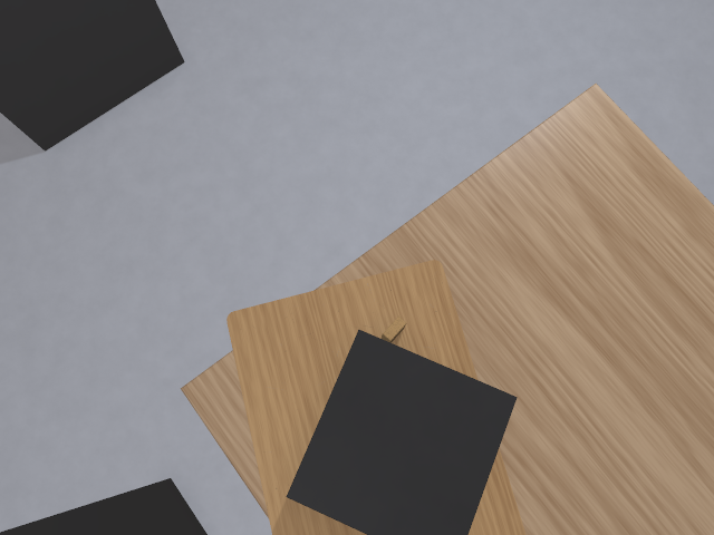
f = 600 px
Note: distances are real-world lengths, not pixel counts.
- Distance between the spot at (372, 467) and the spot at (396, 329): 17 cm
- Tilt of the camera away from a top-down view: 14 deg
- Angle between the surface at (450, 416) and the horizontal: 0 deg
